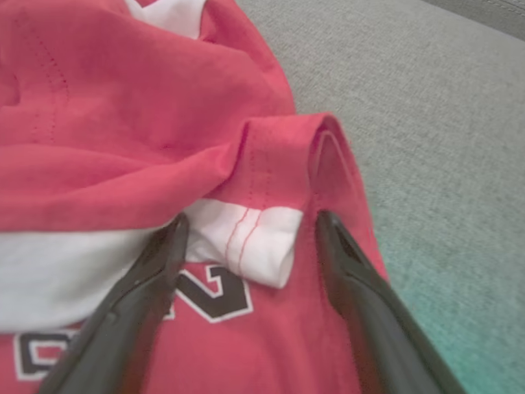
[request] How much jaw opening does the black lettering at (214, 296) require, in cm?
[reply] 1.7
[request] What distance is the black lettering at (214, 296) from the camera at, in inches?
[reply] 3.5
